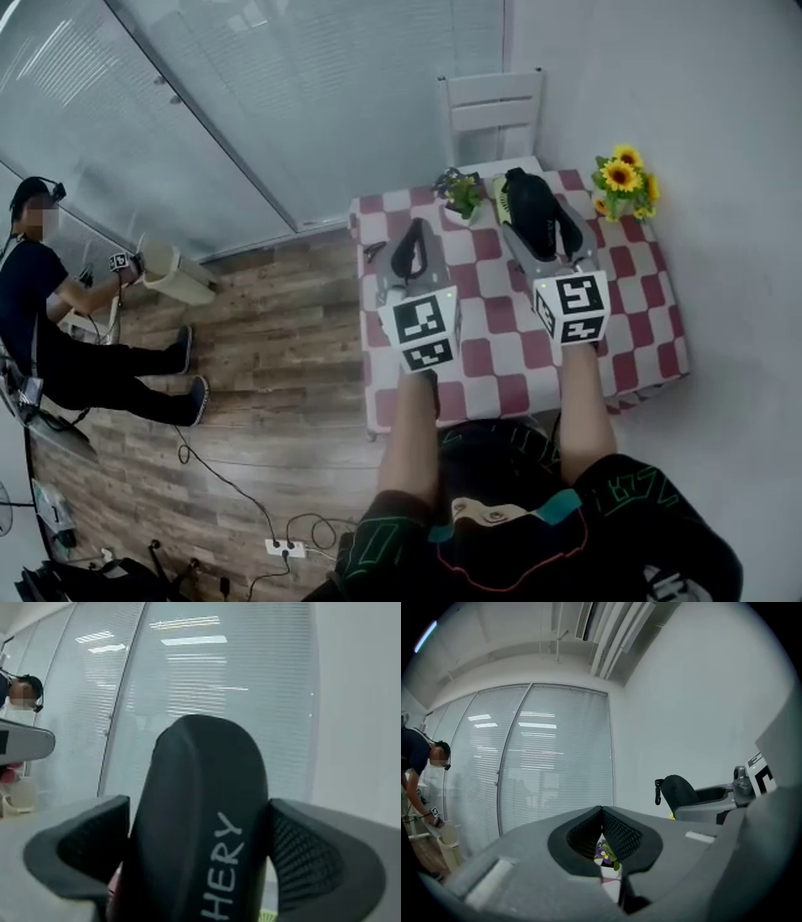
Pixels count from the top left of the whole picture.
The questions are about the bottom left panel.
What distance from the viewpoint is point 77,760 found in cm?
118.7

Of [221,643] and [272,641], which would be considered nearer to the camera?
[272,641]

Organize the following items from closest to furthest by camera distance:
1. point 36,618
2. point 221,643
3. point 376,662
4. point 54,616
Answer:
point 376,662, point 221,643, point 54,616, point 36,618

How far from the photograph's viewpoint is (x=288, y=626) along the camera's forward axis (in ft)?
2.329

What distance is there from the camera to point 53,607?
1.454 metres

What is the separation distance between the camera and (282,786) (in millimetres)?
760

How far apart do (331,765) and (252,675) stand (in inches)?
19.98

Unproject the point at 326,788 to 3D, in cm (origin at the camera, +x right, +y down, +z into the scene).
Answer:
(47.8, 12.5, 69.0)

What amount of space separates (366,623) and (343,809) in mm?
818

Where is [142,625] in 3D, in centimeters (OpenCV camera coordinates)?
(-39.8, -88.3, 102.5)

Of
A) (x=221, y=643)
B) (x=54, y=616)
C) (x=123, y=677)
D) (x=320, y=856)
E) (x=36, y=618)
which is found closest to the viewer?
(x=320, y=856)

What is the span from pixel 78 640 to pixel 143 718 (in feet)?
3.622

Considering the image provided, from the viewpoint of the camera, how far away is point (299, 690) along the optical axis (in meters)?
0.718

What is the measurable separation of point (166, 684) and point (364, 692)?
0.935m

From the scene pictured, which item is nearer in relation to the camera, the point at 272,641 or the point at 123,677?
the point at 272,641

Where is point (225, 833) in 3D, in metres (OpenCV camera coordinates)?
(0.011, 0.034, 0.092)

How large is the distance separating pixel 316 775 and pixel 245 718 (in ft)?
1.198

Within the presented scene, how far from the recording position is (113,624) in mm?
1119

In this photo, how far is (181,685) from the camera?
0.919 m

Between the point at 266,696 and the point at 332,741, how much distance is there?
1.075ft

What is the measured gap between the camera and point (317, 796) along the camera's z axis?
0.705 meters

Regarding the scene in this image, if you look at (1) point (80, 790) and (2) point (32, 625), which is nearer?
(1) point (80, 790)

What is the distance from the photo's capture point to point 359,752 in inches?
24.89
